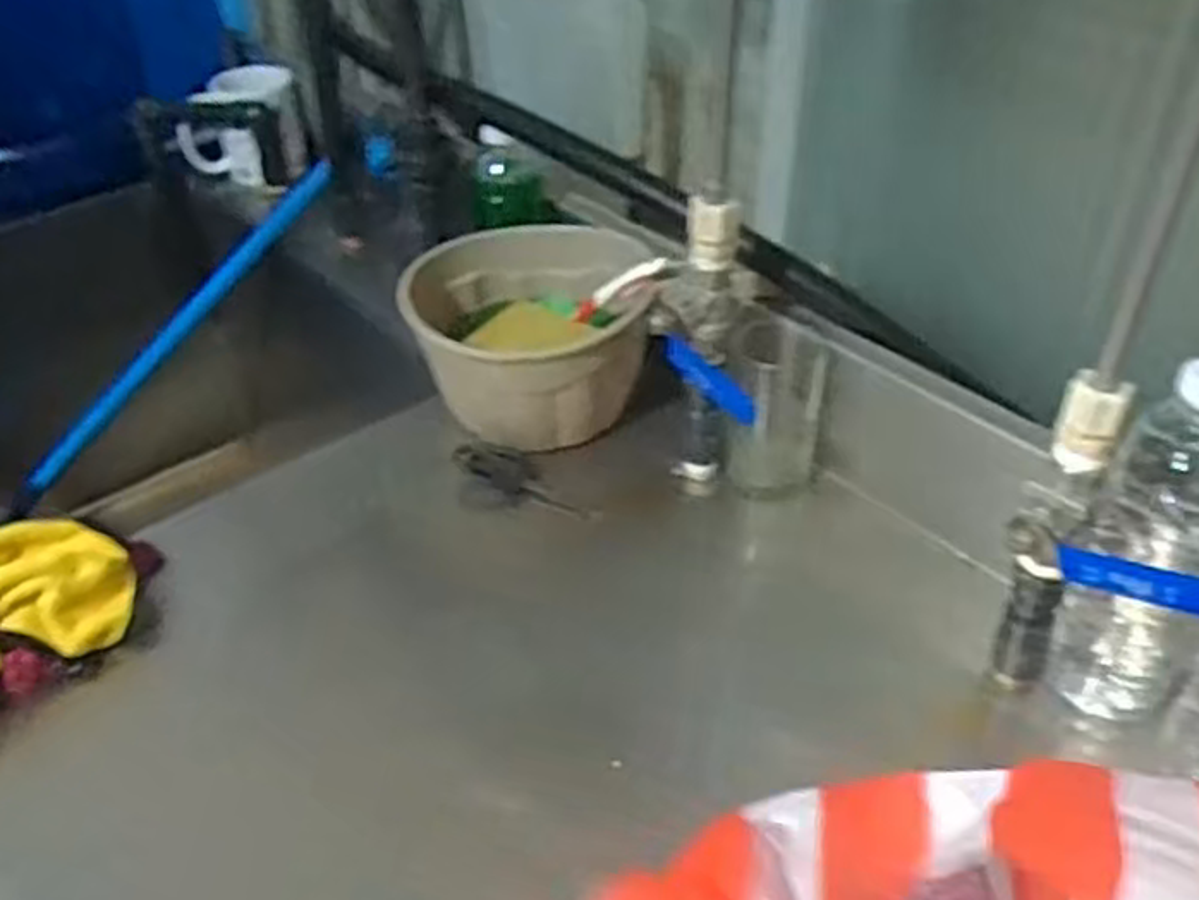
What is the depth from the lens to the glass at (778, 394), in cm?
78.8
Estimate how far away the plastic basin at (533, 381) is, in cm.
84.3
